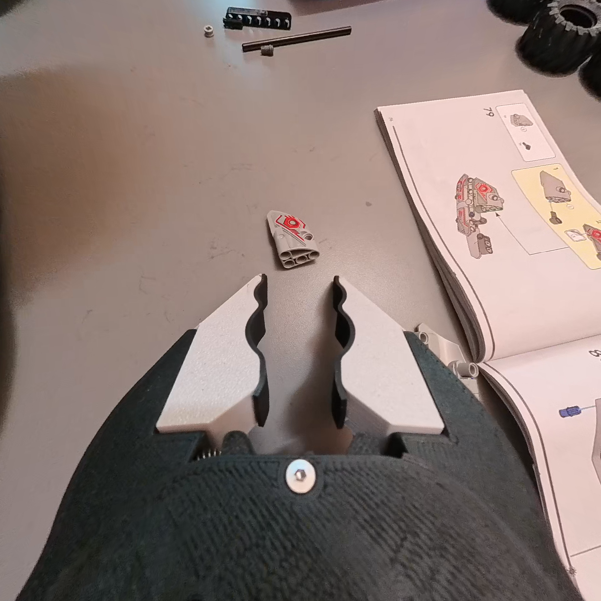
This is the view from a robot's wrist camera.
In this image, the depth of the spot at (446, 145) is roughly 7.3 inches.
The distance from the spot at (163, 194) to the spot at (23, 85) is 5.8 inches.
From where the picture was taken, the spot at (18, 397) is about 5.2 inches away.
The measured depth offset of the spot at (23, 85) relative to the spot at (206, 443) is 5.0 inches.
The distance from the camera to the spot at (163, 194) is 6.7 inches.
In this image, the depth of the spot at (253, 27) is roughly 8.5 inches.
